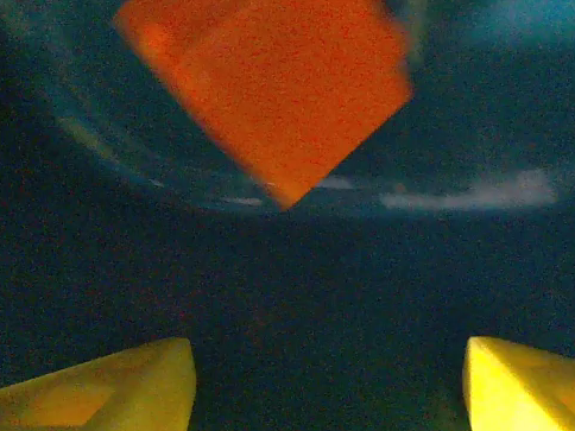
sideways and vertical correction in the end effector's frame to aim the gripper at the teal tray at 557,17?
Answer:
right by 2.1 in, up by 2.4 in
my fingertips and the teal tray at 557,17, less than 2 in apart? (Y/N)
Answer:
N
